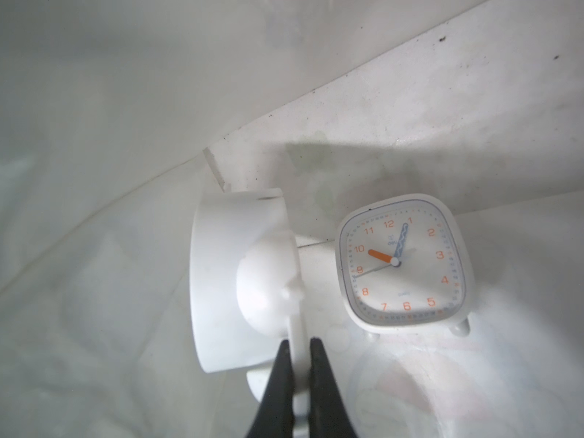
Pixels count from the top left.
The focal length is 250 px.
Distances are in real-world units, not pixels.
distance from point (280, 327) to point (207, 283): 33 mm
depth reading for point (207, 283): 98 mm
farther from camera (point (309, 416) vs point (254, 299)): point (254, 299)
